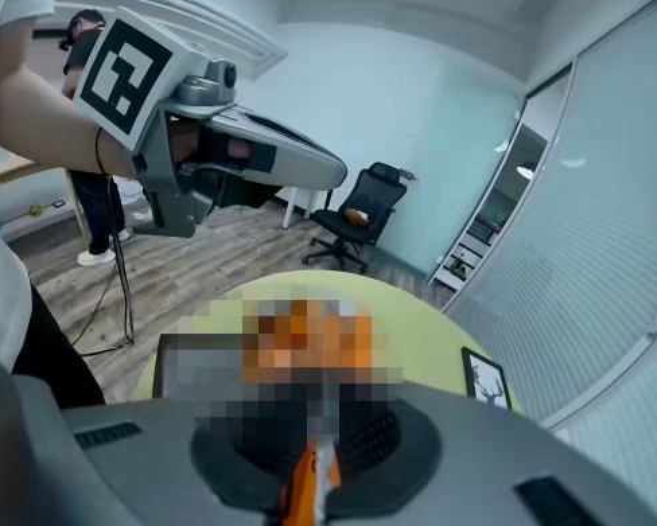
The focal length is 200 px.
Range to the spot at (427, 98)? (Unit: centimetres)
I'd estimate 161 cm.
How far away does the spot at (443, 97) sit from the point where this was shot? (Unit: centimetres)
154 cm from the camera.
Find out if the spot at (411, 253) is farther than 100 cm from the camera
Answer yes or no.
Yes
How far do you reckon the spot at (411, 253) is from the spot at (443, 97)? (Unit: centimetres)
Somewhere around 177 cm.
